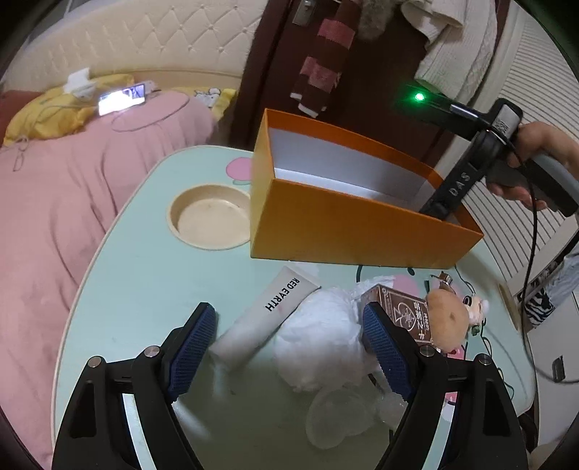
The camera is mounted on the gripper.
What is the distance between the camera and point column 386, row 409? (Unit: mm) 105 mm
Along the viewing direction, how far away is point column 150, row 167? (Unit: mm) 309 mm
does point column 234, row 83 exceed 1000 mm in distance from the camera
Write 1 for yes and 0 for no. 0
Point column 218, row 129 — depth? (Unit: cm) 58.4 cm
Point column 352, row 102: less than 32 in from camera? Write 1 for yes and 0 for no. 1
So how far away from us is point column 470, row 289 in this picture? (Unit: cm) 22.0 cm
